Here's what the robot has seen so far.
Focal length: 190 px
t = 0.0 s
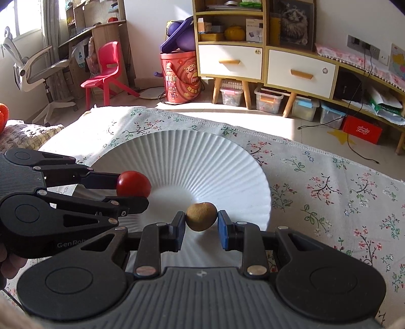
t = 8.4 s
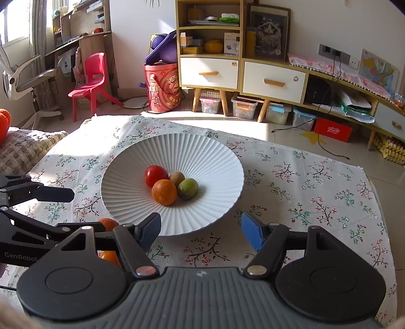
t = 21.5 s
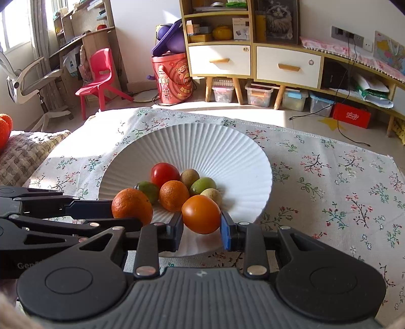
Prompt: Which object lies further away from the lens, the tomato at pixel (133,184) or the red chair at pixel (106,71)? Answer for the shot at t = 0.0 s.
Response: the red chair

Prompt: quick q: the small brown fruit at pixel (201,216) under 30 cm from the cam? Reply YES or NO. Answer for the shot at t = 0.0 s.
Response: YES

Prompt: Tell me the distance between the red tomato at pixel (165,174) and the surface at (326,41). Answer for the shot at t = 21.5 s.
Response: about 121.9 cm

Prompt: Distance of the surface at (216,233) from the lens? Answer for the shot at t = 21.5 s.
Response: about 16.5 cm

